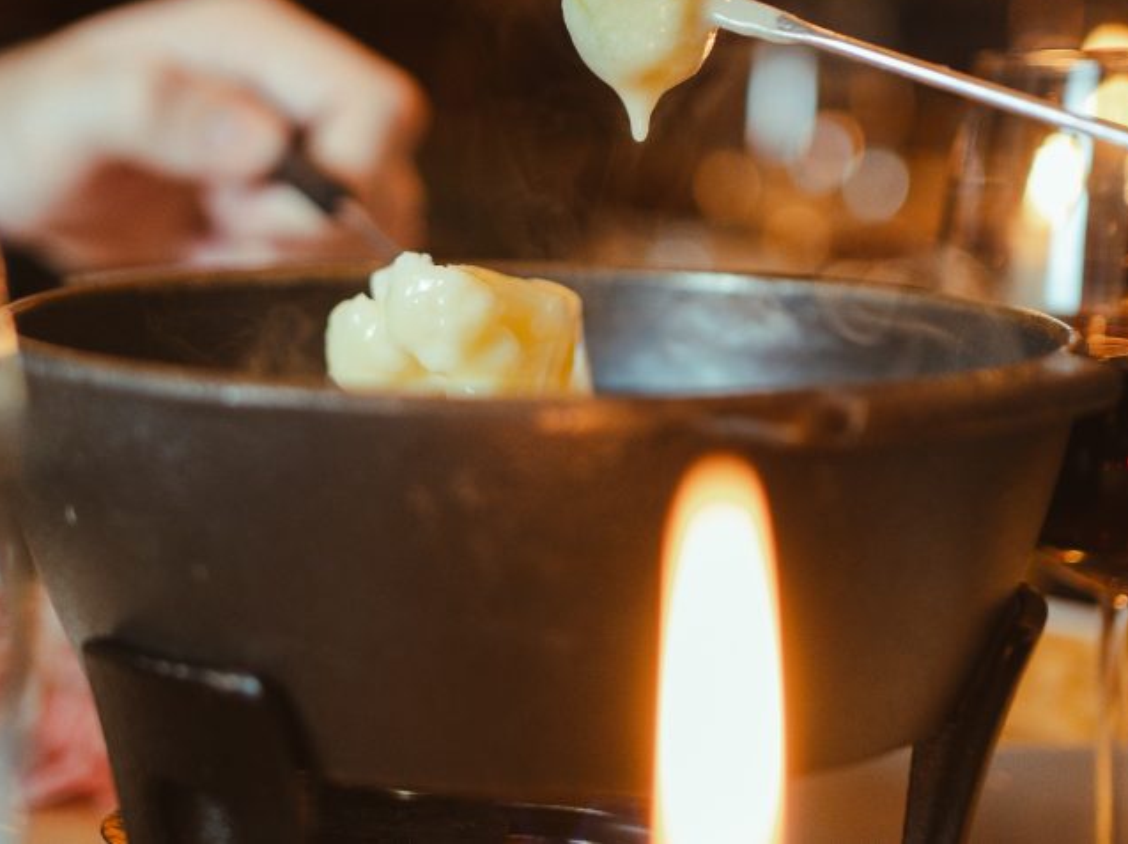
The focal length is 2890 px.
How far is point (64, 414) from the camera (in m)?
0.535
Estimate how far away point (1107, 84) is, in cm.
67.2
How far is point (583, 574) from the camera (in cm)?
51.4
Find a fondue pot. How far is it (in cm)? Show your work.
Position in the image: (540, 514)
Edges: (23, 514), (1049, 494)
Span in the image = sqrt((1049 - 23)**2 + (514 - 494)**2) = 1026 px
Real span ~ 18.7 cm
Depth = focal length * real span / span in the image = 2890 * 18.7 / 1026 = 52.7 cm
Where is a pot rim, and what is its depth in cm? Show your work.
Position in the image: (840, 397)
Edges: (23, 342), (1112, 379)
Span in the image = sqrt((1112 - 23)**2 + (379 - 342)**2) = 1090 px
Real span ~ 19.4 cm
Depth = focal length * real span / span in the image = 2890 * 19.4 / 1090 = 51.4 cm
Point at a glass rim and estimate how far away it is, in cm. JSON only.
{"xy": [1125, 59], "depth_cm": 66.9}
